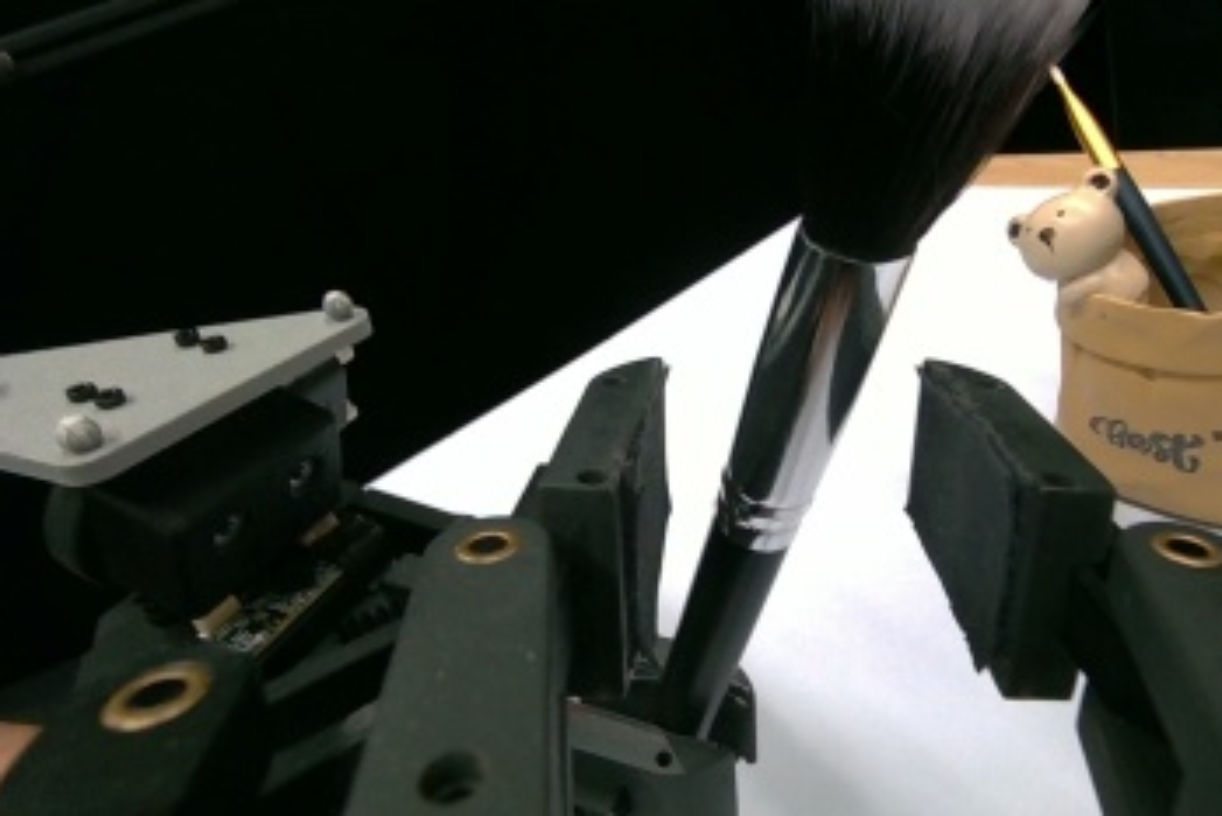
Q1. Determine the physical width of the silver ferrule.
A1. 1.3cm

